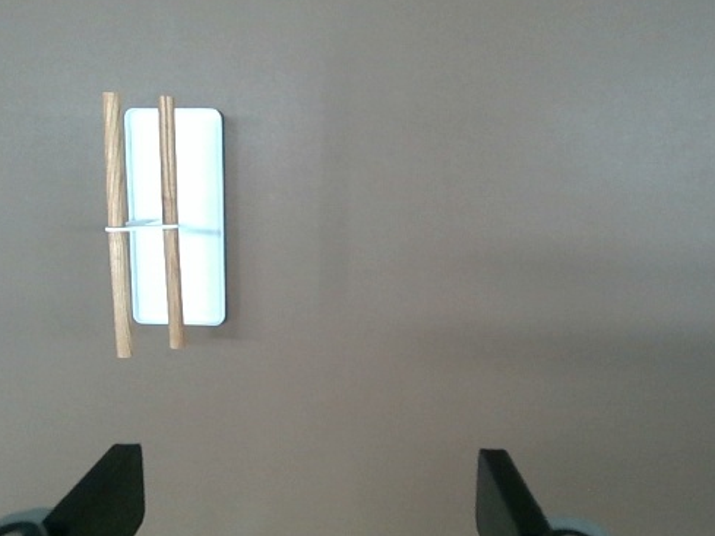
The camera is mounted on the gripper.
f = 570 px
Q: is the point at x=158, y=497 further away than 100 centimetres from cam
Return a boolean.
A: false
Q: For this image, is the camera closer to the point at x=230, y=460 or not, when compared with the point at x=492, y=504? Return a boolean.
A: false
Q: what depth is the point at x=126, y=440 at
Round it.
A: The point at x=126, y=440 sits about 67 centimetres away.
Q: Compute the depth of the point @ x=203, y=174 in camera coordinates. Round it.
A: 62 centimetres or so.
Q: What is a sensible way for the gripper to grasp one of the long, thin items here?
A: Gently, across its narrow width
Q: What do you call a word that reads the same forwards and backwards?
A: A palindrome
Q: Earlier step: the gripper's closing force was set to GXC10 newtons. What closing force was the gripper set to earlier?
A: The closing force was set to GXC10 newtons.
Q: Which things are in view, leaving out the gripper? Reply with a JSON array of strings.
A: ["white rectangular tray-like object", "two wooden sticks", "thin white connecting piece", "grey surface"]
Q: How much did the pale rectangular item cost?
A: Can't tell from the photo
